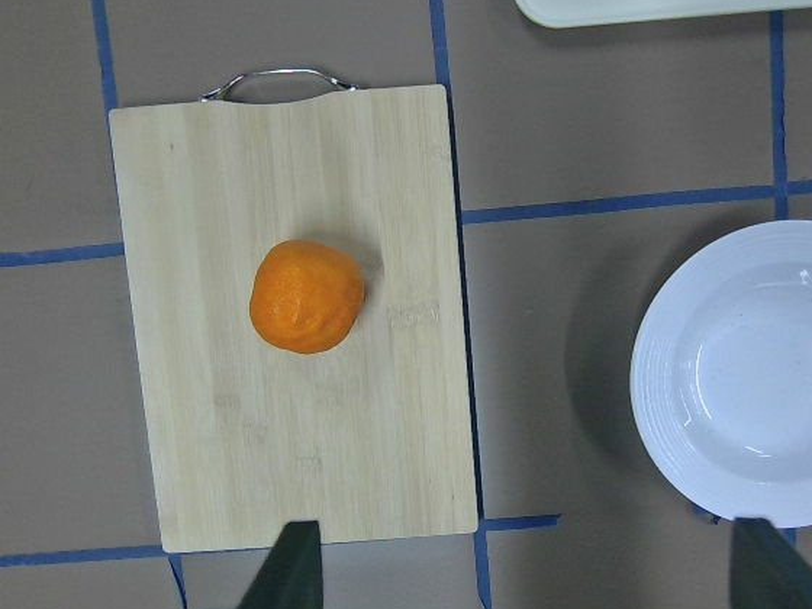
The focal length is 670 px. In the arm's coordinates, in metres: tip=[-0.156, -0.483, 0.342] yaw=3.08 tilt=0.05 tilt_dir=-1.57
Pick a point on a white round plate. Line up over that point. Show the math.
White round plate: pixel (780, 354)
Where the gripper would land: (489, 342)
Gap right in the image ≈ 0.217 m
Gap up in the image ≈ -0.013 m
Image right, in the arm's axes = (cos(yaw), sin(yaw)) = (cos(3.08), sin(3.08)) = (-0.998, 0.062)
Image up, in the arm's axes = (-sin(yaw), cos(yaw)) = (-0.062, -0.998)
Move = gap right × image right + gap up × image up = 0.217 × (-0.998, 0.062) + (-0.013) × (-0.062, -0.998) = (-0.216, 0.026) m
Goal = tip + move = (-0.156, -0.483) + (-0.216, 0.026) = (-0.372, -0.457) m
Distance to move = √((-0.216)² + 0.026²) = 0.218 m
Lined up already (within 0.02 m)? 0.218 ≥ 0.02, so no
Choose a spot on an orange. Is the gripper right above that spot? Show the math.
Orange: pixel (308, 296)
Where the gripper would land: (489, 342)
Gap right in the image ≈ -0.115 m
Gap up in the image ≈ 0.042 m
Image right, in the arm's axes = (cos(yaw), sin(yaw)) = (cos(3.08), sin(3.08)) = (-0.998, 0.062)
Image up, in the arm's axes = (-sin(yaw), cos(yaw)) = (-0.062, -0.998)
Move = gap right × image right + gap up × image up = -0.115 × (-0.998, 0.062) + 0.042 × (-0.062, -0.998) = (0.112, -0.049) m
Goal = tip + move = (-0.156, -0.483) + (0.112, -0.049) = (-0.044, -0.532) m
Distance to move = √(0.112² + (-0.049)²) = 0.122 m
Lined up (within 0.02 m)? 0.122 ≥ 0.02, so no
